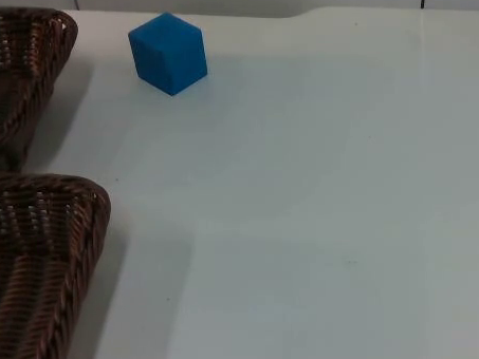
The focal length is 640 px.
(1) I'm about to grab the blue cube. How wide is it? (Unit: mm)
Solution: ~75 millimeters.
